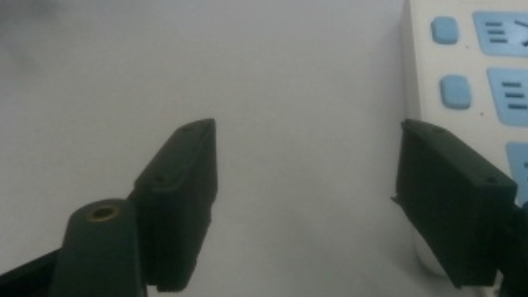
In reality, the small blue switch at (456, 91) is 0.012 m wide.
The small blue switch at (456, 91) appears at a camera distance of 0.160 m.
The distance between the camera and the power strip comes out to 0.161 m.
